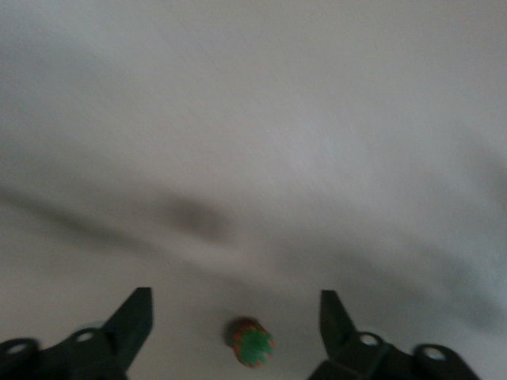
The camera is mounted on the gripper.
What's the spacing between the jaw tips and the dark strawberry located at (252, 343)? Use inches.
About 3.1 in
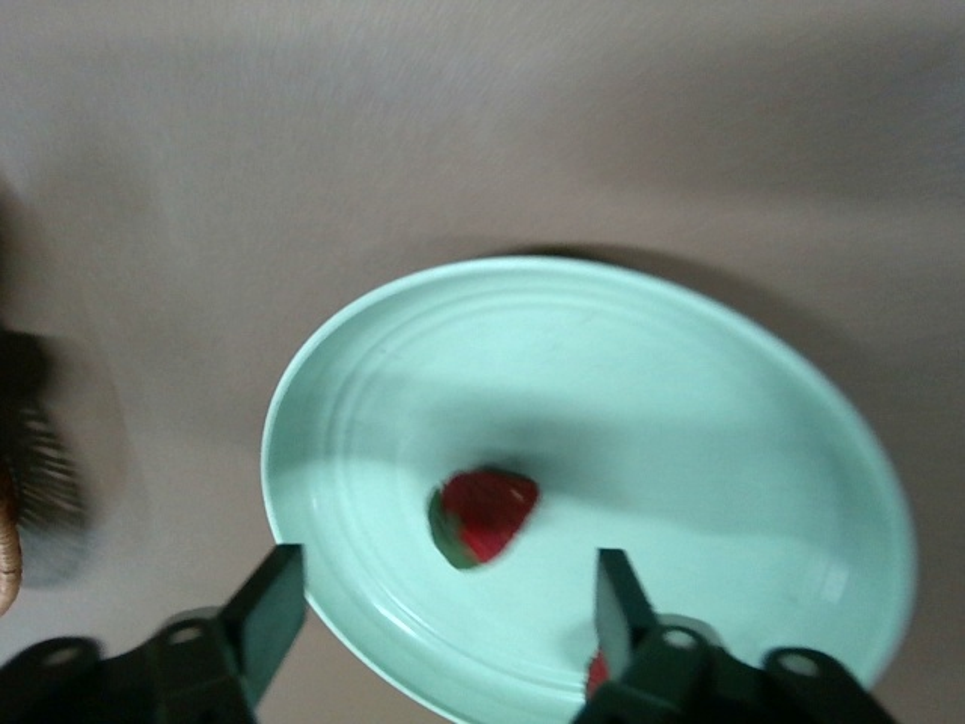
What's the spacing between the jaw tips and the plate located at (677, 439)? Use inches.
About 3.2 in
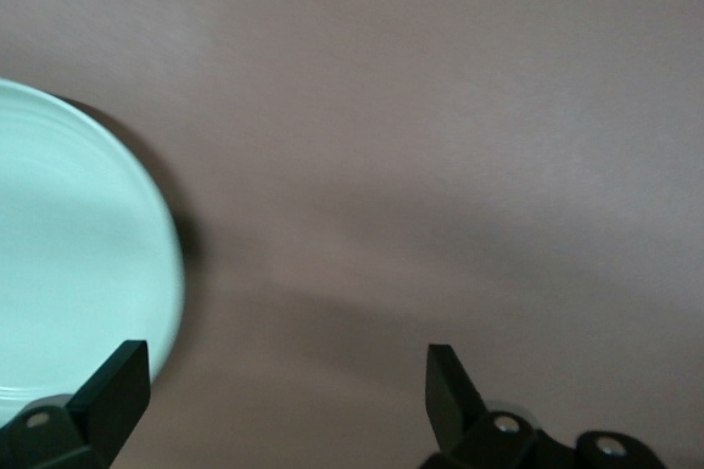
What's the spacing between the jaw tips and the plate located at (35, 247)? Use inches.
About 6.9 in
